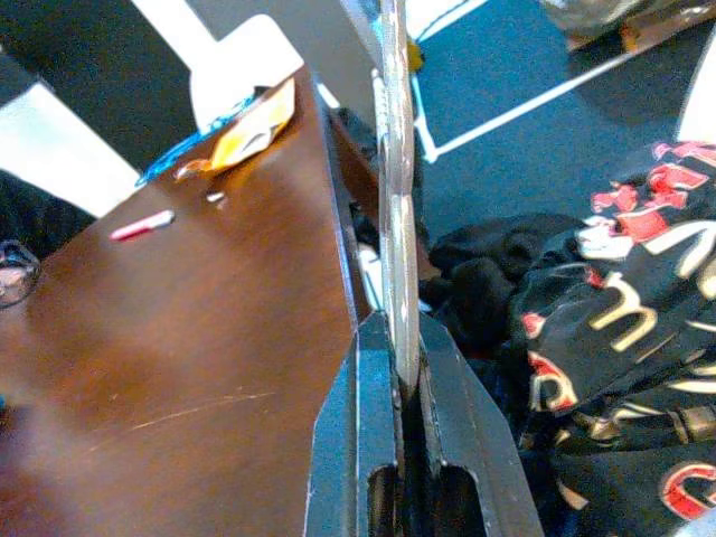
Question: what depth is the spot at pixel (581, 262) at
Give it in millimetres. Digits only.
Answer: 370

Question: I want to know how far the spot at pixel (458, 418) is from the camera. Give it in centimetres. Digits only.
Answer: 7.0

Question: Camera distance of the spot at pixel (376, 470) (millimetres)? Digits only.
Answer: 63

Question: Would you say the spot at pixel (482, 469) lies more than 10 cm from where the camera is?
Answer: No

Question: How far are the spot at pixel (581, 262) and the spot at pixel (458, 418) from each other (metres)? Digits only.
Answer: 0.344

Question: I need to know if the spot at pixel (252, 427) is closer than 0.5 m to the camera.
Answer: Yes

